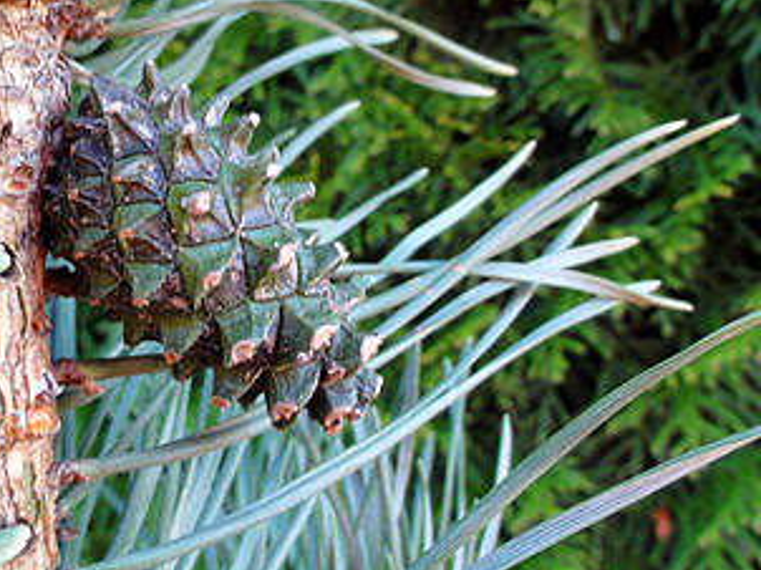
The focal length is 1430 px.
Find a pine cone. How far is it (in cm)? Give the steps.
Location: (207, 253)
Edges: (79, 109), (356, 417)
Span in the image = √((356 - 79)² + (417 - 109)²) = 414 px
True span ≈ 4.3 cm
Distance from the camera = focal length × true span / span in the image = 1430 × 4.3 / 414 = 14.9 cm
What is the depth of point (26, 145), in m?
0.152
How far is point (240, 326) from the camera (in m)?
0.146
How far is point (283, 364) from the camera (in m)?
0.149
